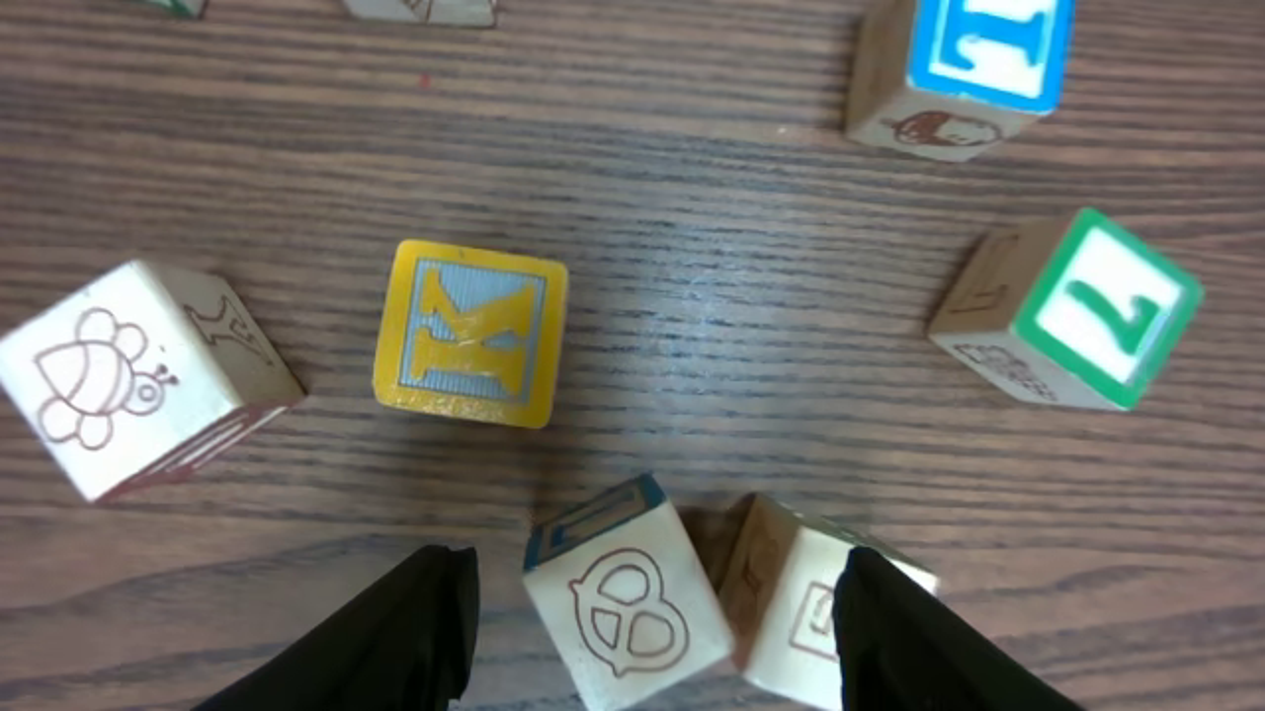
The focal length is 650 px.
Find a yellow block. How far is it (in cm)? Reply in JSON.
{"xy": [471, 334], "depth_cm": 11.1}
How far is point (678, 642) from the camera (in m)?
0.113
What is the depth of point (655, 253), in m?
0.145
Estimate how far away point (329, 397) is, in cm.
13.8
